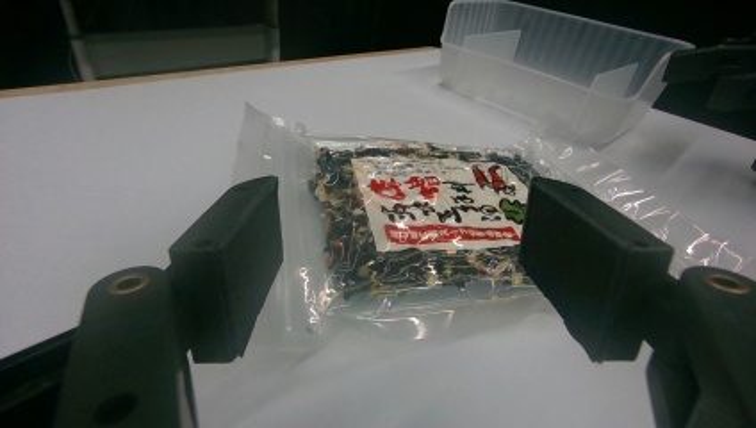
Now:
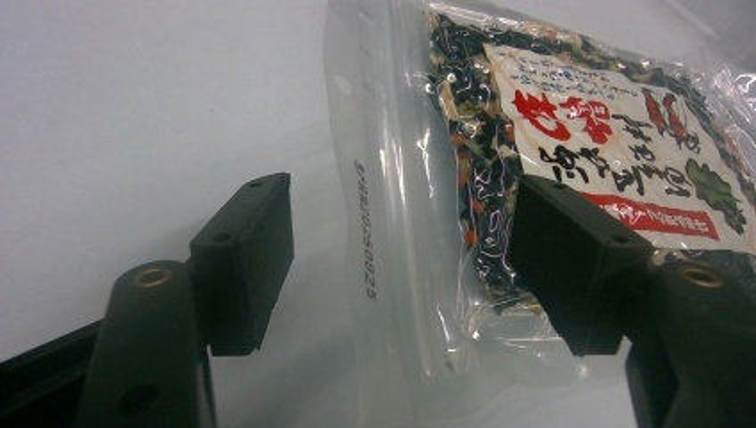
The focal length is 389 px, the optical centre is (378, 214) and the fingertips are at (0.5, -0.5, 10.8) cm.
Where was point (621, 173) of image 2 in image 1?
[443, 212]
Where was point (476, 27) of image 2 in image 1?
[347, 150]
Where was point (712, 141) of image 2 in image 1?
[526, 187]
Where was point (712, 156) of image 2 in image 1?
[524, 195]
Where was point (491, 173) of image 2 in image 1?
[345, 225]
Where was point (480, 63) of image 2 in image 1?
[346, 168]
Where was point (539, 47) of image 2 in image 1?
[392, 154]
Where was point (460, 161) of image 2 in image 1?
[326, 221]
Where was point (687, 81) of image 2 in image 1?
[518, 156]
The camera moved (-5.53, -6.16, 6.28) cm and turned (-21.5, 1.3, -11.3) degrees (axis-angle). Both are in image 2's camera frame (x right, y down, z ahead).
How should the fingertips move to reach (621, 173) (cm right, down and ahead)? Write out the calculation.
Match in image 1: (443, 212)
Lens distortion: small
Corrected for the turn = (443, 212) rotated by (21.5, -1.3, 11.3) degrees = (452, 73)
Parallax in x = 452 - 621 = -169 px
Pixels from centre = 452 - 378 = 74 px
Depth = (focal length × move right - pixels from centre × move ahead) / parallax = (389 × (-5.53) - 74 × 6.28) / (-169) = (-2151.17 - 464.72) / (-169) = -2615.89 / (-169) = 15.5 cm
Right of the camera = (x - centre x) × depth / focal length = (621 - 378) × 15.5 / 389 = 9.7 cm
Down from the camera = (y - centre y) × depth / focal length = (173 - 214) × 15.5 / 389 = -1.6 cm
From the fingertips = (right, down, depth) - fingertips = (9.7, -1.6, 15.5) - (0.5, -0.5, 10.8) = (9.2, -1.1, 4.7) cm
Between the fingers? no
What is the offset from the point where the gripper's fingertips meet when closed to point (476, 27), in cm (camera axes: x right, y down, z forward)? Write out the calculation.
Match in image 1: (347, 150)
Lens distortion: small
Corrected for the turn = (347, 150) rotated by (21.5, -1.3, 11.3) degrees = (364, -25)
Parallax in x = 364 - 476 = -112 px
Pixels from centre = 364 - 378 = -14 px
Depth = (focal length × move right - pixels from centre × move ahead) / parallax = (389 × (-5.53) - (-14) × 6.28) / (-112) = (-2151.17 - (-87.92)) / (-112) = -2063.25 / (-112) = 18.4 cm
Right of the camera = (x - centre x) × depth / focal length = (476 - 378) × 18.4 / 389 = 4.6 cm
Down from the camera = (y - centre y) × depth / focal length = (27 - 214) × 18.4 / 389 = -8.8 cm
From the fingertips = (right, down, depth) - fingertips = (4.6, -8.8, 18.4) - (0.5, -0.5, 10.8) = (4.1, -8.3, 7.6) cm
Between the fingers? no
